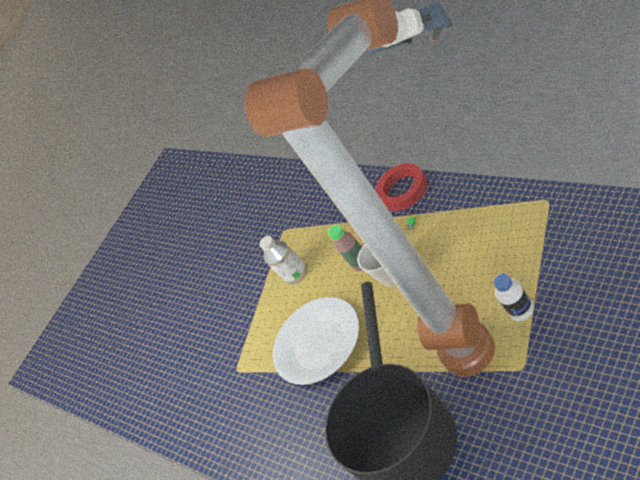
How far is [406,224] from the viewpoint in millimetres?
1845

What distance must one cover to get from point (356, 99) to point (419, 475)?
2.11m

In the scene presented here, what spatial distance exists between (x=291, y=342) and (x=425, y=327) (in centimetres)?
39.5

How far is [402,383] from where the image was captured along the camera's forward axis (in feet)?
5.12

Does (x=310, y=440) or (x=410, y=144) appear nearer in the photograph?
(x=310, y=440)

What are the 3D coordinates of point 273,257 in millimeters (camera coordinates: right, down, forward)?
(-98, 37, 1860)

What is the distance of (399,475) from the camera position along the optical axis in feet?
4.65

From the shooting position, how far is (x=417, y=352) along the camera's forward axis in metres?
1.65

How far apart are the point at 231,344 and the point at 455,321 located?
61.4 cm

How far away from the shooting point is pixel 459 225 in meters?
1.78

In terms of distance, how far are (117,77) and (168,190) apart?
7.436ft

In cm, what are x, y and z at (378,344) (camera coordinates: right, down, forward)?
(10.3, 18.5, 155.3)

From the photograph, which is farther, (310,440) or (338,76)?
(310,440)

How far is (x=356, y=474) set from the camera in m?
1.43

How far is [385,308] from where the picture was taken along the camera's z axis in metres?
1.75

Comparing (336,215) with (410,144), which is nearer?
(336,215)

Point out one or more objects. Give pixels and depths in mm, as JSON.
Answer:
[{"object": "bottle", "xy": [283, 260], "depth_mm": 1866}]

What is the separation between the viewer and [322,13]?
3.81 meters
